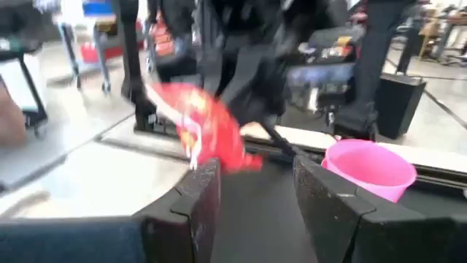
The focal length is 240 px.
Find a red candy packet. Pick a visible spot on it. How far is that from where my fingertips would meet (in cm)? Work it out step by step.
Where the fingertips would meet: at (255, 170), depth ≈ 10.9 cm
Red candy packet: at (208, 128), depth ≈ 13.7 cm
Ahead = object depth − fingertip depth = 13.7 − 10.9 = 2.8 cm
Right of the fingertips ≈ -2.4 cm
Down from the fingertips ≈ -1.9 cm
Distance = √(ahead² + right² + down²) = √(2.8² + (-2.4)² + (-1.9)²) = 4.1 cm
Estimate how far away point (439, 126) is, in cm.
254.2
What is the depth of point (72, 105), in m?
3.127
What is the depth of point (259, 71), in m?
0.180
